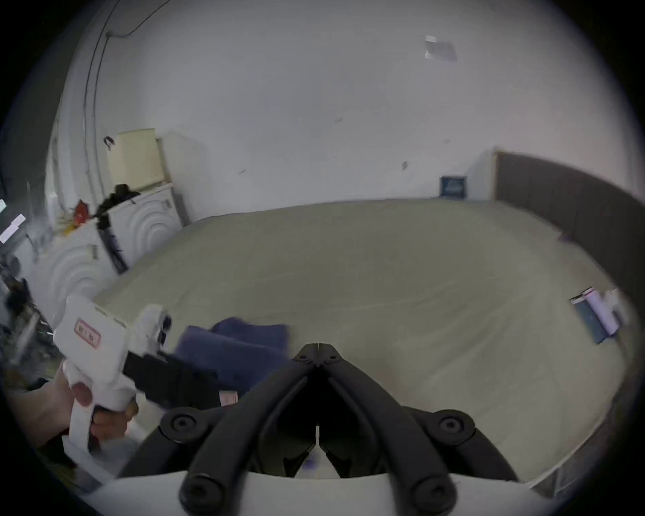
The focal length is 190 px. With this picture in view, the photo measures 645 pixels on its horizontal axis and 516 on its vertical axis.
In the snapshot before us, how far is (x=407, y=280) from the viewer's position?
0.36 m

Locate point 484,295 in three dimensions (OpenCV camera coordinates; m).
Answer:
(0.308, 0.070, 0.283)

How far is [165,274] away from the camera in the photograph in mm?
543

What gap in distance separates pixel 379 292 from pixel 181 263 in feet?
2.21

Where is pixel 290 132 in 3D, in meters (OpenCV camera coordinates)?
(-0.179, -0.714, 0.953)

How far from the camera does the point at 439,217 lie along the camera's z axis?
0.65 meters

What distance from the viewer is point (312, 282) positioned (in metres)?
0.40

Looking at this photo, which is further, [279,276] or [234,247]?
[234,247]

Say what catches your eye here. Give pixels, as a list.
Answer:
- dark headboard [567, 195]
- shirt [238, 347]

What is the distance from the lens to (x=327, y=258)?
1.581ft

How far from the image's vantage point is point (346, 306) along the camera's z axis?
331 millimetres

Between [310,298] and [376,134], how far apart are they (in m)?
0.96

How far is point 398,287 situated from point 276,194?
3.345 ft

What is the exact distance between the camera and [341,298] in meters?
0.35

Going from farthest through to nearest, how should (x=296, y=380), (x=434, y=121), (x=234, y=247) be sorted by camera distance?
(x=434, y=121)
(x=234, y=247)
(x=296, y=380)

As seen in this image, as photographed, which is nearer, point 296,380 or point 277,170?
point 296,380

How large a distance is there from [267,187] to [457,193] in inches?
45.65

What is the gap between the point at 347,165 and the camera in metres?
1.00
